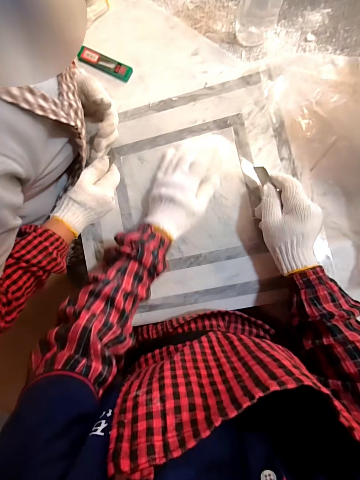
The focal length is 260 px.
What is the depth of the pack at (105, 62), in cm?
48.1
